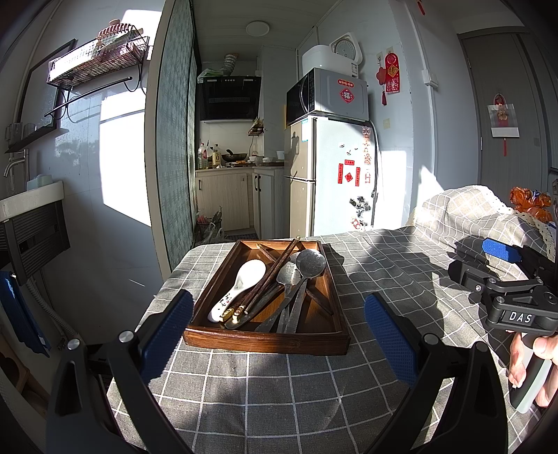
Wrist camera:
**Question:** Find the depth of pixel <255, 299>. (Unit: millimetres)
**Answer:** 264 mm

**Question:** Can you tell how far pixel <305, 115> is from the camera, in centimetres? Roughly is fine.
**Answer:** 93 cm

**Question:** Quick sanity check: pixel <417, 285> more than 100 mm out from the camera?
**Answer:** yes

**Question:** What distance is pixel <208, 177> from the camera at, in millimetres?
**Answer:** 2074 mm

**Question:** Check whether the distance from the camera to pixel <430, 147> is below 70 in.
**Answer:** yes

